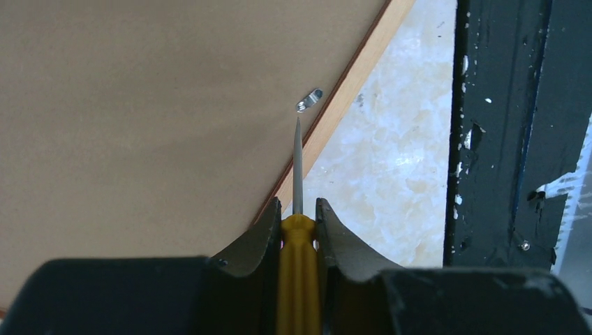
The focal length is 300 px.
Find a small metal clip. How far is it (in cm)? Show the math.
Pixel: (313, 97)
Edges: (297, 111), (321, 90)
Size in the image = sqrt((321 - 297)^2 + (111 - 90)^2) = 32 px
Actual size ≈ 2.3 cm
Distance from the camera = focal length * actual size / size in the image = 300 * 2.3 / 32 = 21.6 cm
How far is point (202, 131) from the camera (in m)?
0.23
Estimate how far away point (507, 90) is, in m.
0.25
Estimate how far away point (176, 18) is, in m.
0.20
